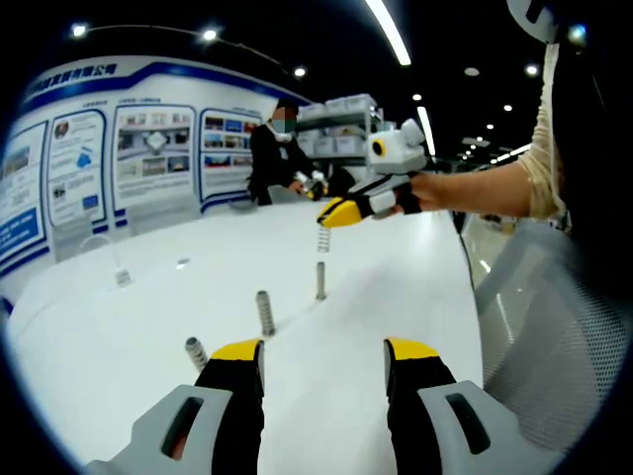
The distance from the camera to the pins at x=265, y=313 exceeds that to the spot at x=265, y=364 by 36 millimetres.
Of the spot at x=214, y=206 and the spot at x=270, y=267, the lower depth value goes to the spot at x=270, y=267.
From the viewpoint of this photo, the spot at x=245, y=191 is 2510 millimetres away.
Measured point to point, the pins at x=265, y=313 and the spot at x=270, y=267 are 205 millimetres apart.
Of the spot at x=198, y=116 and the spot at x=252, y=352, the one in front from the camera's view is the spot at x=252, y=352.
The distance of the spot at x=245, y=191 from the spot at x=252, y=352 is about 2680 millimetres.
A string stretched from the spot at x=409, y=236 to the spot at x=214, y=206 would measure 2180 millimetres.
